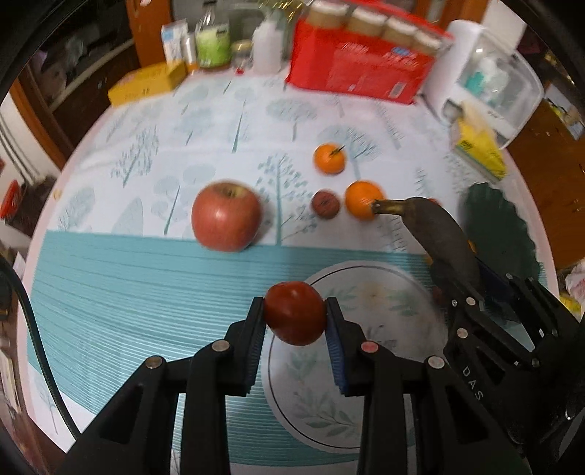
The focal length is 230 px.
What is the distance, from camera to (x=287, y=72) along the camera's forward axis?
1.273ft

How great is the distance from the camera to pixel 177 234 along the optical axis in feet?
0.726

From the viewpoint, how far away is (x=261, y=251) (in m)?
0.222

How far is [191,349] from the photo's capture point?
0.584 ft

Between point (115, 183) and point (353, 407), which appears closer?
point (353, 407)

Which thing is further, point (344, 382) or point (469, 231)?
point (469, 231)

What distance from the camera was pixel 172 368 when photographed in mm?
64

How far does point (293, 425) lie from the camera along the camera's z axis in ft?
0.518

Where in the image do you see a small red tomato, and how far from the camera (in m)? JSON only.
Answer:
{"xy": [294, 313], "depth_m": 0.101}

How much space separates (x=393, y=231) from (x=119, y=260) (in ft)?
1.050

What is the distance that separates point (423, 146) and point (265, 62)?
1.184 ft

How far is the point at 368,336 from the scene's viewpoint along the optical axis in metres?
0.196

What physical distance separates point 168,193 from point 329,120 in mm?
265

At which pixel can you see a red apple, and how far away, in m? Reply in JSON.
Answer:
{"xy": [227, 216], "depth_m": 0.176}

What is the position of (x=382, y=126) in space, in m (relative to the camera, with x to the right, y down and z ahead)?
(0.160, -0.211, 0.328)

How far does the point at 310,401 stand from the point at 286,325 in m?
0.123

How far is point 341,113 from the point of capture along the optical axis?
1.083ft

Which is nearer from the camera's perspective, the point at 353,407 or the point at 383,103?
the point at 353,407

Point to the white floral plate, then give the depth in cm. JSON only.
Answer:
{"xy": [323, 390], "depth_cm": 17.3}

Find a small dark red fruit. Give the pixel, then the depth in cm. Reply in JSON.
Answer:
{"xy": [325, 204], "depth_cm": 22.1}

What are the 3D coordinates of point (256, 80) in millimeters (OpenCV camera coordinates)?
(-70, -345, 365)
